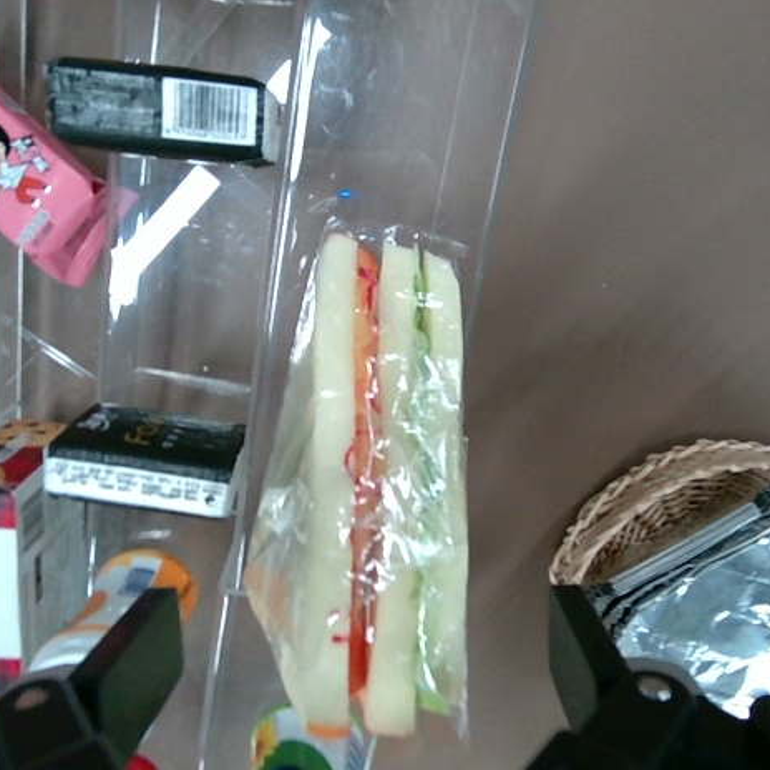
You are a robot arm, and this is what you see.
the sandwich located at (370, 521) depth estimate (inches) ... 7
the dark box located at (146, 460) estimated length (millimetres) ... 74
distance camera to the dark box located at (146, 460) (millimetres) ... 259
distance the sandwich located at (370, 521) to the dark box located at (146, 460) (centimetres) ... 13
